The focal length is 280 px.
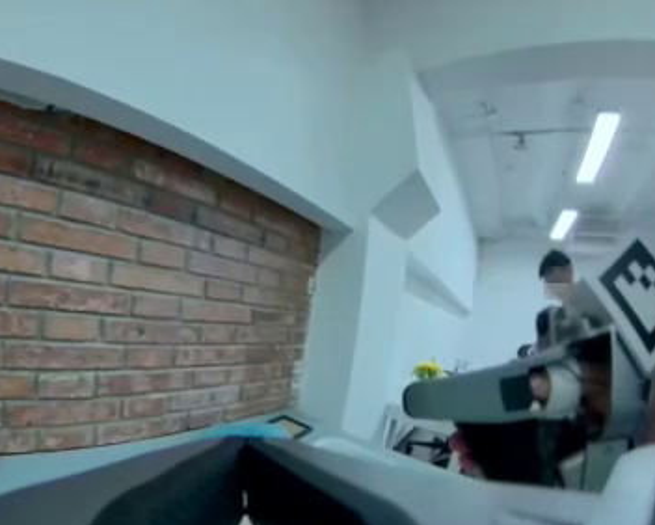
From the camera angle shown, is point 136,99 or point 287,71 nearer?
point 136,99

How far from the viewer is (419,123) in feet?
3.404

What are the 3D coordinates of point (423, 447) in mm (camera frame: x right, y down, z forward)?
(983, 1653, 2341)

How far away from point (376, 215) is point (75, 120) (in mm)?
934

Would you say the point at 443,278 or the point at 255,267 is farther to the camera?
the point at 443,278

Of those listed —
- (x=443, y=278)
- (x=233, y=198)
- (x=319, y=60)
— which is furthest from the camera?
(x=443, y=278)

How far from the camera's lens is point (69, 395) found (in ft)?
1.128

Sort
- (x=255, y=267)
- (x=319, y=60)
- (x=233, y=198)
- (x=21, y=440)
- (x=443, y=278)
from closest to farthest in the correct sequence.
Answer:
(x=21, y=440), (x=233, y=198), (x=255, y=267), (x=319, y=60), (x=443, y=278)

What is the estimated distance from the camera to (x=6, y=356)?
254 millimetres

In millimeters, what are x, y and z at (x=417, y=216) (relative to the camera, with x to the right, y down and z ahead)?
(373, -188, 1201)

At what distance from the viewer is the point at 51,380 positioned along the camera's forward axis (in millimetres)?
318

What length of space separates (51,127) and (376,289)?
3.419 feet

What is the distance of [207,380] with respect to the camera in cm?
63.8

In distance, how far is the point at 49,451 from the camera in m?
0.286

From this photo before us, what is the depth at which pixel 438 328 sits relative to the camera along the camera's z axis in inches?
120.43

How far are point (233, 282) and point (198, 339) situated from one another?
18.5 centimetres

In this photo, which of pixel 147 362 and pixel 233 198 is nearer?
pixel 147 362

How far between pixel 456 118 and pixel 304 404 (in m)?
2.874

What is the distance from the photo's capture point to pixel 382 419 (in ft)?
3.915

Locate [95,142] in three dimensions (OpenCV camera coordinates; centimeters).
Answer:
(-43.3, -26.0, 41.5)

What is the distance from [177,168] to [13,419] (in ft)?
2.109

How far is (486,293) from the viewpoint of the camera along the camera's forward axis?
4.928 meters

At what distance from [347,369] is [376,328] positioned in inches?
8.35
